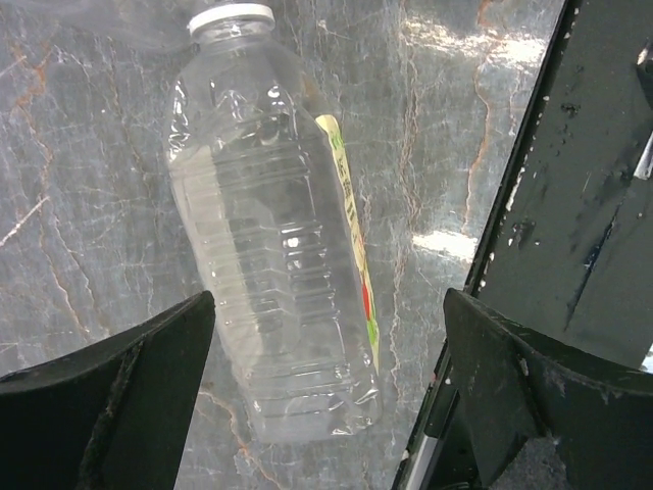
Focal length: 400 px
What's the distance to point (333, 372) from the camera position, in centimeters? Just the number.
19.7
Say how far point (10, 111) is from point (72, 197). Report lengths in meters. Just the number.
0.065
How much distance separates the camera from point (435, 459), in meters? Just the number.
0.294
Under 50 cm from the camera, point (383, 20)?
Yes.
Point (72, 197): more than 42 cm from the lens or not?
No.
